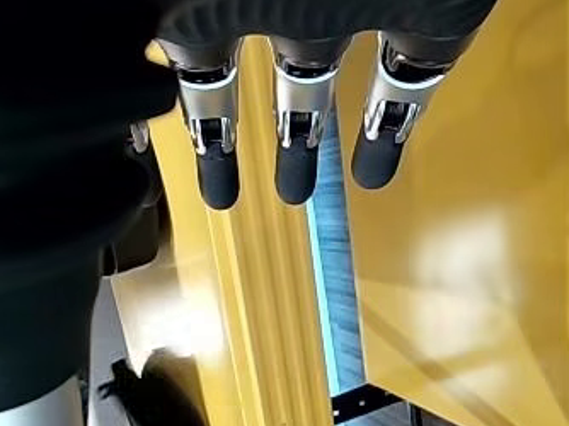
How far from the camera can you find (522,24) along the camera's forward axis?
1.696 feet

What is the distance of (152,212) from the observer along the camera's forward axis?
0.326 m

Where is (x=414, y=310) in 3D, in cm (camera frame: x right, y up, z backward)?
(17.2, -12.9, -70.0)

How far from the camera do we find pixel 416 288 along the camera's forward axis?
2.271 feet

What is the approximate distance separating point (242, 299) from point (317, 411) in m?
0.076

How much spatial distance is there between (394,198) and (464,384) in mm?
250

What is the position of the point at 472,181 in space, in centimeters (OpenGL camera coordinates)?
(19.8, 3.1, -58.4)

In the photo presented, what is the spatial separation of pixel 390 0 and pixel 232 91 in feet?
0.235

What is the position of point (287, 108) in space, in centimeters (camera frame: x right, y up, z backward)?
(0.1, 2.8, -15.4)

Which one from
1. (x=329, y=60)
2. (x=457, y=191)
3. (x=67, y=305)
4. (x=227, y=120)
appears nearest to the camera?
(x=67, y=305)

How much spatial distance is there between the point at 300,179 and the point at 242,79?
0.083 metres

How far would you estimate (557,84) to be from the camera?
488mm

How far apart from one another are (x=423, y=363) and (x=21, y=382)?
694mm

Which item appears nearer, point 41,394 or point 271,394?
point 41,394

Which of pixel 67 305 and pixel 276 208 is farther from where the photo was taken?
pixel 276 208

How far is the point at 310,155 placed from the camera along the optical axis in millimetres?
173

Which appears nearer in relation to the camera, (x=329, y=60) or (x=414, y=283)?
(x=329, y=60)

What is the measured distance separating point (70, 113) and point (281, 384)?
228mm

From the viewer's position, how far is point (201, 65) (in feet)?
0.433

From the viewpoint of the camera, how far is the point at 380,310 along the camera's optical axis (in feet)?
2.536

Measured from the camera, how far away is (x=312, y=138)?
0.166 meters

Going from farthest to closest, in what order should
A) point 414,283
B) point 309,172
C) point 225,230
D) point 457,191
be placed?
point 414,283 → point 457,191 → point 225,230 → point 309,172

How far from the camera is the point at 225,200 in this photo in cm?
17.9
